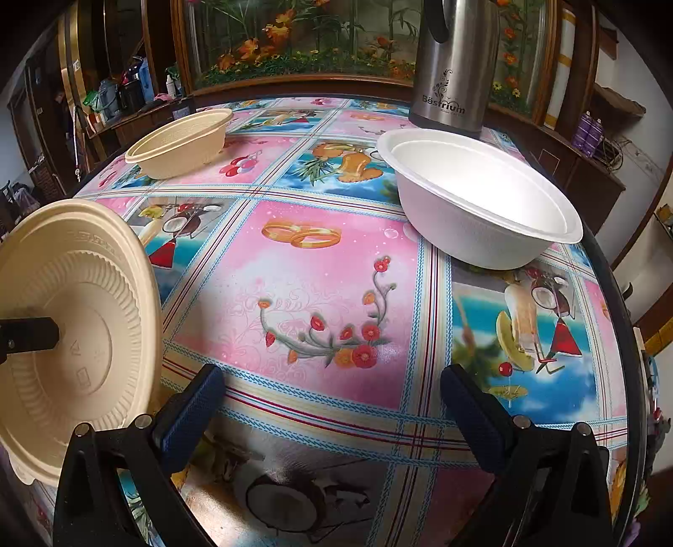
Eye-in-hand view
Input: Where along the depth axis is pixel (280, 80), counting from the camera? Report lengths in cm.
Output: 89.4 centimetres
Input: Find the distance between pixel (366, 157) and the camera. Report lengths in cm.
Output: 24.7 centimetres
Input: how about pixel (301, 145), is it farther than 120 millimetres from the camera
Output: Yes
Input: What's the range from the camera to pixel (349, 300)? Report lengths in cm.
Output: 14.1 centimetres
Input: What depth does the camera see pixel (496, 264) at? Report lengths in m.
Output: 0.131 metres
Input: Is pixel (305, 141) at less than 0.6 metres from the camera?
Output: Yes
